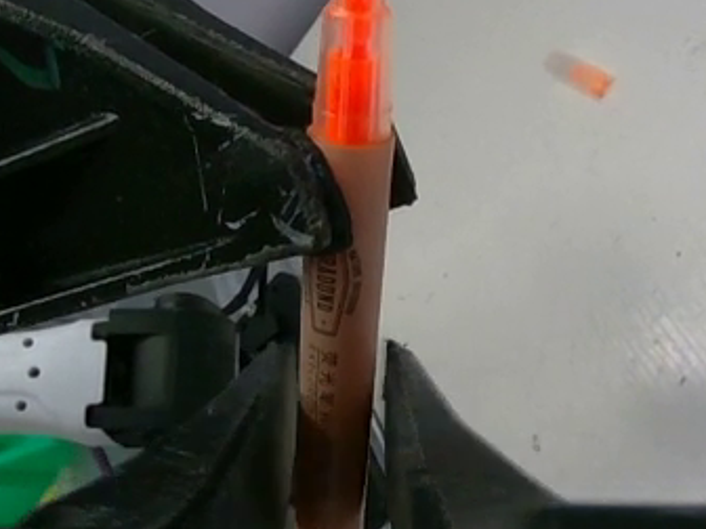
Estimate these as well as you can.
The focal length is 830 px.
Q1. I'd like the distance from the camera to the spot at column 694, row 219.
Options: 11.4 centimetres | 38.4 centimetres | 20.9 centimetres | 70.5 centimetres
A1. 38.4 centimetres

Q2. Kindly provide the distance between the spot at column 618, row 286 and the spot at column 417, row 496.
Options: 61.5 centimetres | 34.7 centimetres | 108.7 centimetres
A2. 34.7 centimetres

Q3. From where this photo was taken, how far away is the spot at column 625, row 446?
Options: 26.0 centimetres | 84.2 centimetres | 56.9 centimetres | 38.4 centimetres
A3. 38.4 centimetres

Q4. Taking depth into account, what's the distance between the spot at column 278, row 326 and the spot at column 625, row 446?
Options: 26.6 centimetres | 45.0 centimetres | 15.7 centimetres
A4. 26.6 centimetres

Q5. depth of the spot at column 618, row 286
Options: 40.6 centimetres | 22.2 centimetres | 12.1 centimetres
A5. 40.6 centimetres

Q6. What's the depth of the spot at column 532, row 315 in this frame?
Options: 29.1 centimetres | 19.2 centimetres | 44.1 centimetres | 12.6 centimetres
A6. 44.1 centimetres

